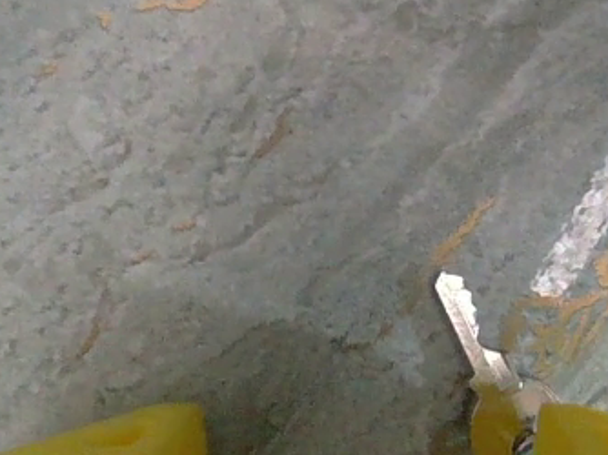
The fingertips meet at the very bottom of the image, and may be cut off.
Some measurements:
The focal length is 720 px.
| the small silver yellow-capped key at column 461, row 324 lateral side relative to the gripper | right |
| TCP advance needed to reach the small silver yellow-capped key at column 461, row 324 | 1.0 cm |
